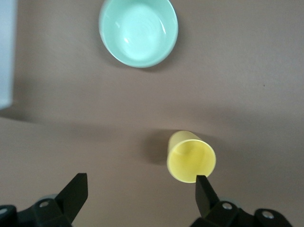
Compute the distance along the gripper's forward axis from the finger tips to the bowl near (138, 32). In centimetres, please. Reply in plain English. The approach depth from the fingertips to the bowl near (138, 32) is about 17.8 centimetres.
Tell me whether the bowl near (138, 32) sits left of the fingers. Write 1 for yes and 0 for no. 1
